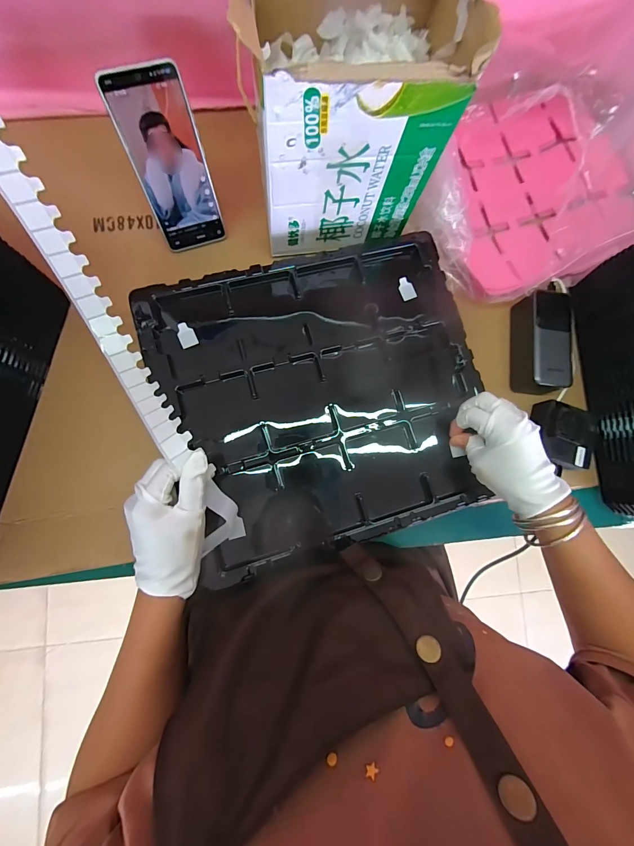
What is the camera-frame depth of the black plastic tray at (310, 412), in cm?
39.1
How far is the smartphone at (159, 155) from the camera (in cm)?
37.3
